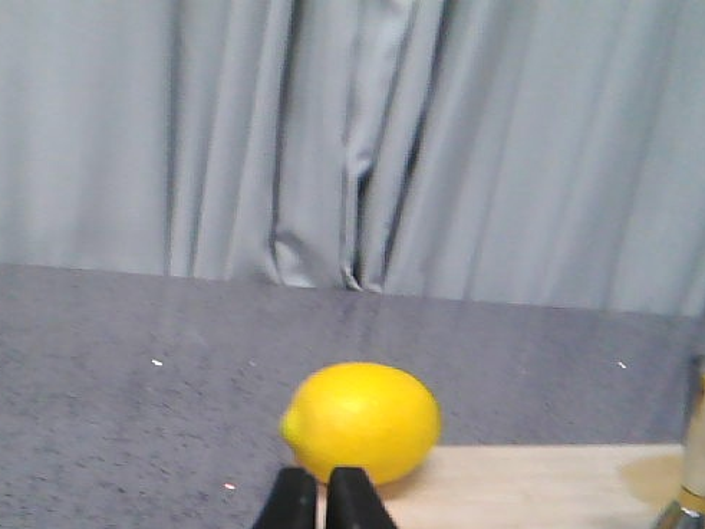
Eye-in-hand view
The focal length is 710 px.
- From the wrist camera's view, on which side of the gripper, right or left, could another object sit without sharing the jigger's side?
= left
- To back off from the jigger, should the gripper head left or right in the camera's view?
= left
